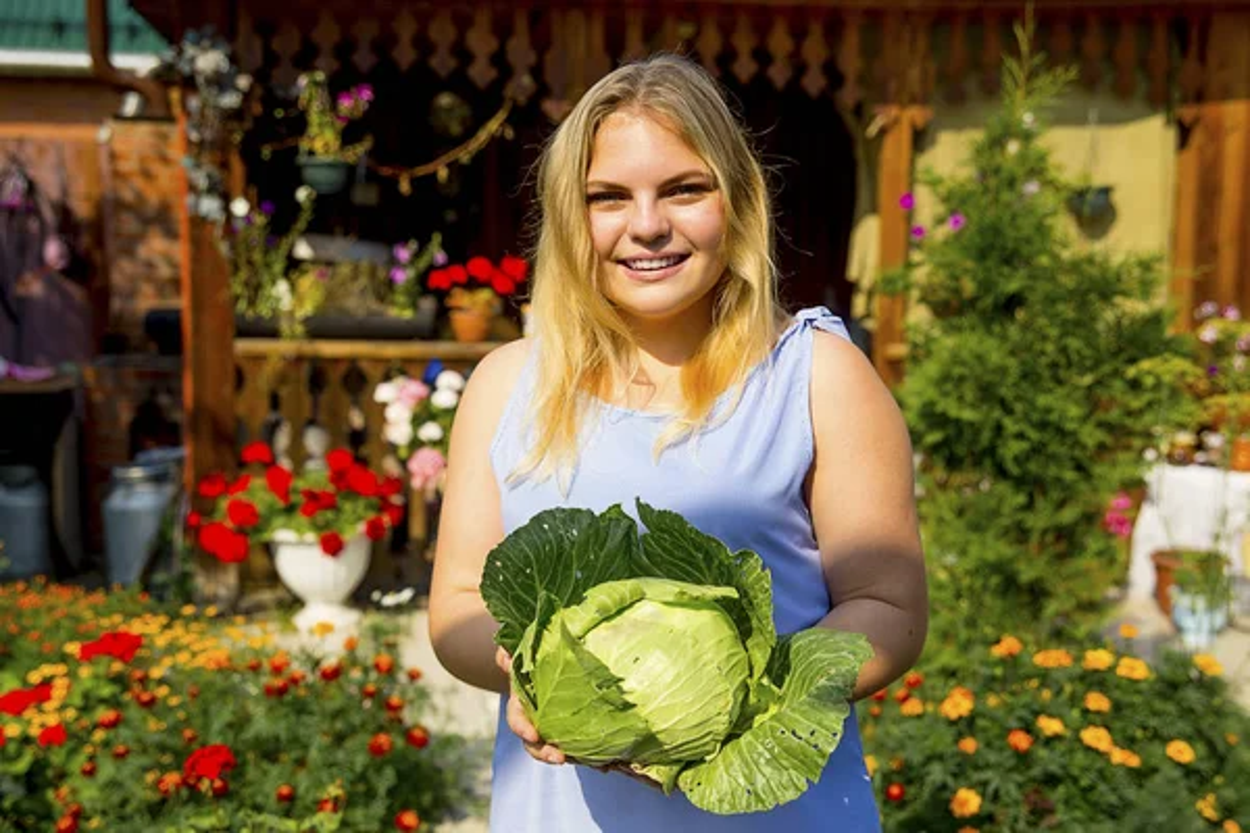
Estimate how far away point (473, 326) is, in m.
6.902
